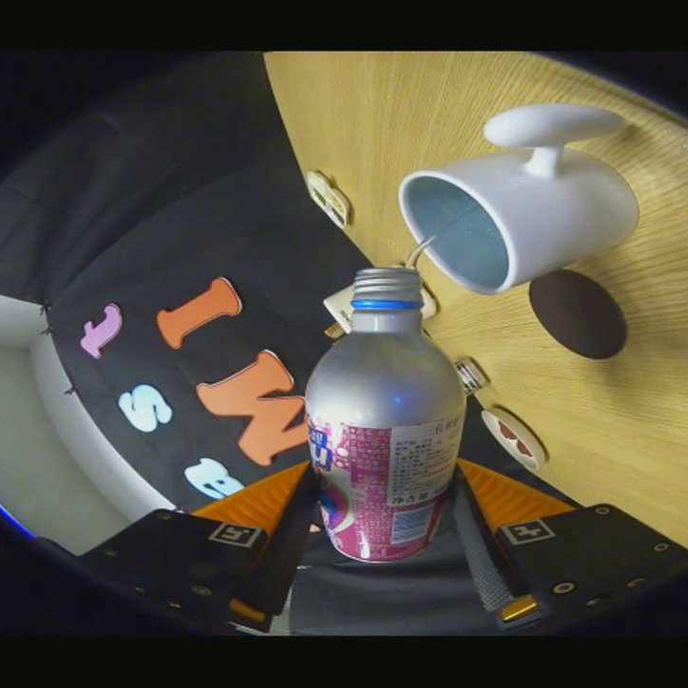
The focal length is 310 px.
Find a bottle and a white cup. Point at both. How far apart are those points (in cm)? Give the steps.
Bottle: pixel (384, 390), depth: about 10.2 cm
White cup: pixel (524, 211), depth: about 9.8 cm
Difference across the image: about 9.4 cm
Depth difference = 10.2 - 9.8 = 0.4 cm
Total distance = sqrt(difference across the image^2 + depth difference^2) = sqrt(9.4^2 + 0.4^2) = 9.4 cm
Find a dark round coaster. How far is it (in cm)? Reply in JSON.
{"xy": [575, 307], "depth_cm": 20.8}
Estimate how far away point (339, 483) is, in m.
0.112
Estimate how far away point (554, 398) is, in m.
0.347
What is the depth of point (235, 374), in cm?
89.2
